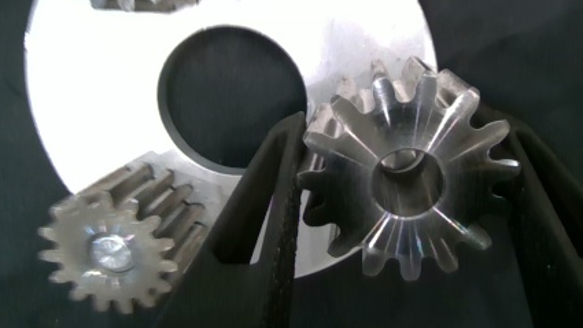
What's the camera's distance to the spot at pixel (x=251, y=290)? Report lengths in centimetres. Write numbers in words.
Seven centimetres.
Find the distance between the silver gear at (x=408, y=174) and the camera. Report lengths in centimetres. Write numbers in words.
Ten centimetres.
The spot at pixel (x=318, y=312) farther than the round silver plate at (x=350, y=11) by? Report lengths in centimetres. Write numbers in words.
Five centimetres.
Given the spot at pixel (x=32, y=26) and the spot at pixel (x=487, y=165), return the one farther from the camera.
The spot at pixel (x=32, y=26).
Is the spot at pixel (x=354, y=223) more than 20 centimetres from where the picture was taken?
No.
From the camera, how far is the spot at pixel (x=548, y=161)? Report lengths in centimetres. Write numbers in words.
Nine centimetres.
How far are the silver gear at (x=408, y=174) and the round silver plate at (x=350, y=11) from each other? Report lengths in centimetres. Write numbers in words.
Six centimetres.
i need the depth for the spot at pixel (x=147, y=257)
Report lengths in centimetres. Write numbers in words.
Fourteen centimetres.
